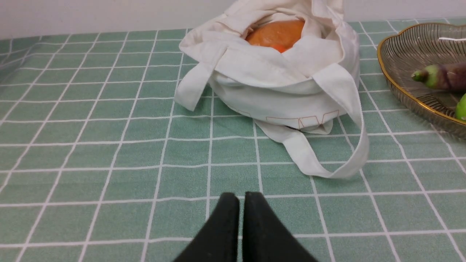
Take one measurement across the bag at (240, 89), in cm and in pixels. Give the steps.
True span ~ 17.4 cm
Endpoints: (175, 89), (358, 89)
Span in the image = 358 - 175 = 183 px
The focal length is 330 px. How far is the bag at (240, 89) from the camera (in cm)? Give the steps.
Depth = focal length * true span / span in the image = 330 * 17.4 / 183 = 31.4 cm
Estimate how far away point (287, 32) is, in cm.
35.9
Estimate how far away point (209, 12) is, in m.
0.545
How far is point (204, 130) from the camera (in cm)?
35.8
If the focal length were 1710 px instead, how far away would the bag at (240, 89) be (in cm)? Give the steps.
Depth = focal length * true span / span in the image = 1710 * 17.4 / 183 = 162.6 cm
